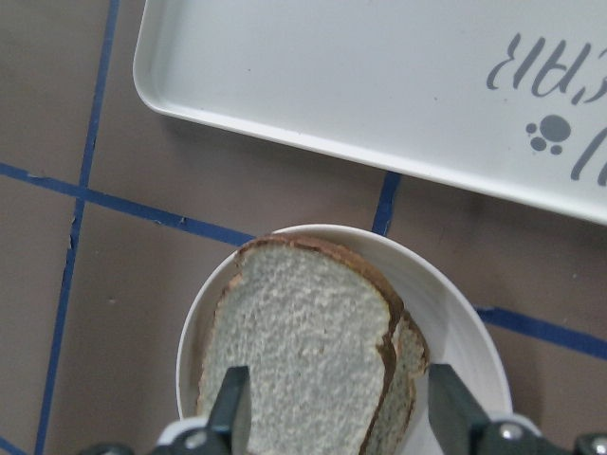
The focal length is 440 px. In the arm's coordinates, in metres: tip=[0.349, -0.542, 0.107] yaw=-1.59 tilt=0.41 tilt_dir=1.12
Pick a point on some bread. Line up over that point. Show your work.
Bread: pixel (332, 346)
Spot straight below the gripper: (374, 352)
Error right in the image ≈ -0.022 m
Error up in the image ≈ 0.001 m
Image right, in the arm's axes = (cos(yaw), sin(yaw)) = (cos(-1.59), sin(-1.59)) = (-0.019, -1.000)
Image up, in the arm's axes = (-sin(yaw), cos(yaw)) = (1.000, -0.019)
Move = error right · image right + error up · image up = -0.022 · (-0.019, -1.000) + 0.001 · (1.000, -0.019) = (0.001, 0.022) m
New position = tip + move = (0.349, -0.542) + (0.001, 0.022) = (0.350, -0.520) m
Distance to move = √(0.001² + 0.022²) = 0.022 m
Already lined up (within 0.02 m)? 0.022 ≥ 0.02, so no
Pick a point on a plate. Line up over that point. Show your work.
Plate: pixel (453, 331)
Spot straight below the gripper: (374, 352)
Error right in the image ≈ 0.035 m
Error up in the image ≈ 0.006 m
Image right, in the arm's axes = (cos(yaw), sin(yaw)) = (cos(-1.59), sin(-1.59)) = (-0.019, -1.000)
Image up, in the arm's axes = (-sin(yaw), cos(yaw)) = (1.000, -0.019)
Move = error right · image right + error up · image up = 0.035 · (-0.019, -1.000) + 0.006 · (1.000, -0.019) = (0.005, -0.035) m
New position = tip + move = (0.349, -0.542) + (0.005, -0.035) = (0.354, -0.577) m
Distance to move = √(0.005² + (-0.035)²) = 0.035 m
Already lined up (within 0.02 m)? 0.035 ≥ 0.02, so no
